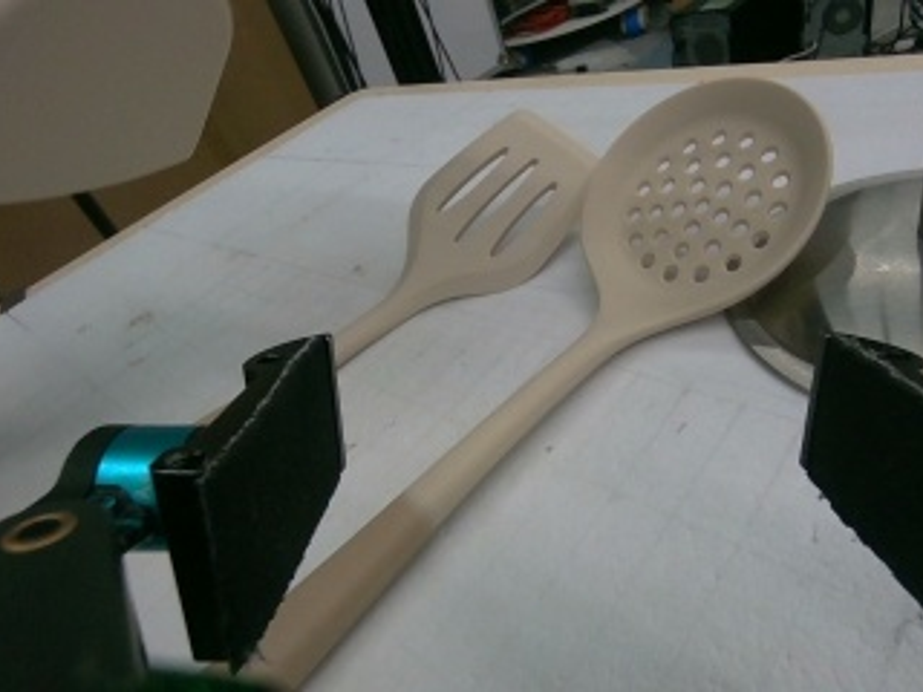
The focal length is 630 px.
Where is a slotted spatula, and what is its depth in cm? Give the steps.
Position in the image: (488, 203)
Endpoints: (345, 362), (570, 137)
Size in pixels = √((570 − 345)² + (362 − 137)²) = 318 px
True size ≈ 15.4 cm
Depth = focal length × true size / size in pixels = 630 × 15.4 / 318 = 30.5 cm
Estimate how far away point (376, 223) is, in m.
0.404
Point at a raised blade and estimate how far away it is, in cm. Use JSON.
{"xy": [70, 93], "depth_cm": 21.5}
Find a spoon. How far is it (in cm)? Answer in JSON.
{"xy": [705, 188], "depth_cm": 25.3}
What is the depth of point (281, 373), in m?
0.083
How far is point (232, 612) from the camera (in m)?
0.068
